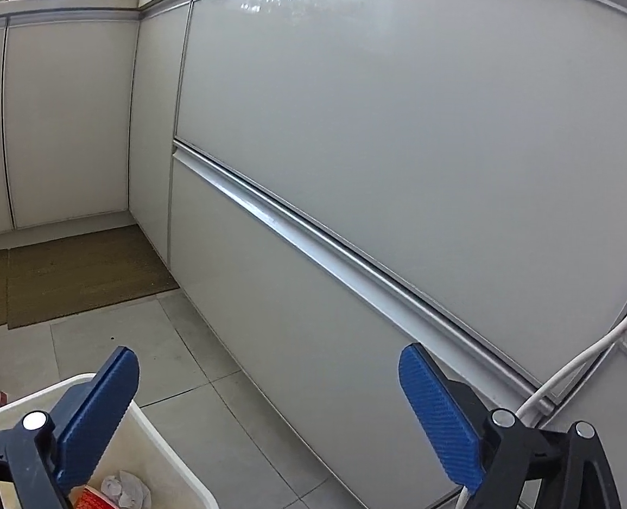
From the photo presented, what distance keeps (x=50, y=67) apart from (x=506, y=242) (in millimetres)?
1030

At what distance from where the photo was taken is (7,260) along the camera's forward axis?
700 millimetres

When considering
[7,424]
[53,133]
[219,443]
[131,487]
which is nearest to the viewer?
[7,424]

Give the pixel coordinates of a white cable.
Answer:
(609,340)

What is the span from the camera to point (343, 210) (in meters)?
0.333

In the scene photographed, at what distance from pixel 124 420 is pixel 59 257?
76.6 cm

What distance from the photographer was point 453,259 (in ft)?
0.841

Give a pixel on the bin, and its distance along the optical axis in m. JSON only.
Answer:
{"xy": [189, 491], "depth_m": 0.232}

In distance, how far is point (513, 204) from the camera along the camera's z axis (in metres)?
0.211

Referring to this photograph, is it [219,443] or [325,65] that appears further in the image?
[219,443]

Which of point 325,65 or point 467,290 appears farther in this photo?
point 325,65

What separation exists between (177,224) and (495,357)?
630mm

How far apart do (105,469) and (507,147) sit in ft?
1.917

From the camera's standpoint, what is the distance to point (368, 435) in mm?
356

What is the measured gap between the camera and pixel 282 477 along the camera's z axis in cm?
48.2

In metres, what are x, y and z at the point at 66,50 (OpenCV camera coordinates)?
(-0.636, -0.560, 0.586)

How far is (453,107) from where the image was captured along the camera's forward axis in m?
0.228

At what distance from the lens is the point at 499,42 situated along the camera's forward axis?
183 millimetres

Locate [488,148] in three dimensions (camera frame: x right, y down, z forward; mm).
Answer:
(132, -78, 216)
